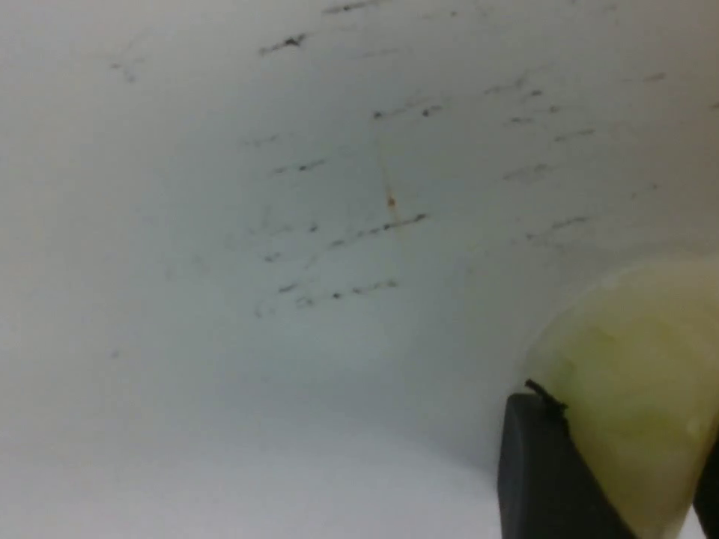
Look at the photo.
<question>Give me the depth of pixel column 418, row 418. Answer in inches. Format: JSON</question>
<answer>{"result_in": 4.9}</answer>
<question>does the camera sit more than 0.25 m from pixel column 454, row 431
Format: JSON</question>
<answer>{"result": false}</answer>
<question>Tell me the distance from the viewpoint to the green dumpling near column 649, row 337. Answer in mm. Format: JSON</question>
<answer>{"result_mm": 117}</answer>
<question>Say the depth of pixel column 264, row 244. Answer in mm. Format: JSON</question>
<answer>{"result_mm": 119}</answer>
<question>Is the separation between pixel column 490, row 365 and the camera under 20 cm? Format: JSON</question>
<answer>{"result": true}</answer>
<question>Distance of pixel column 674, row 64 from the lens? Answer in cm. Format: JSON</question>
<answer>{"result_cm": 12.2}</answer>
